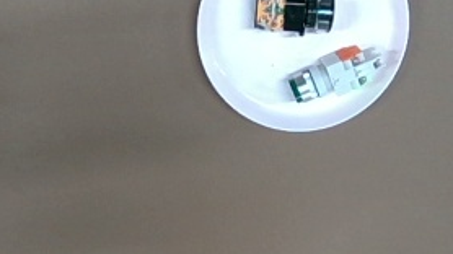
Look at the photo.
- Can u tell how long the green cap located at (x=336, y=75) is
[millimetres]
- 86mm
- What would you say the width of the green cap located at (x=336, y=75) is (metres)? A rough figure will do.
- 0.04m
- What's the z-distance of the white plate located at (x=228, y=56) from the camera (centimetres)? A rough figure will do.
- 57cm
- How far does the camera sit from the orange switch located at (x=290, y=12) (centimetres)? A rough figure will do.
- 53cm
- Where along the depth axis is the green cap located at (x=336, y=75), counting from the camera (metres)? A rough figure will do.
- 0.55m
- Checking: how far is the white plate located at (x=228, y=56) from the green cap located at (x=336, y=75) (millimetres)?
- 97mm
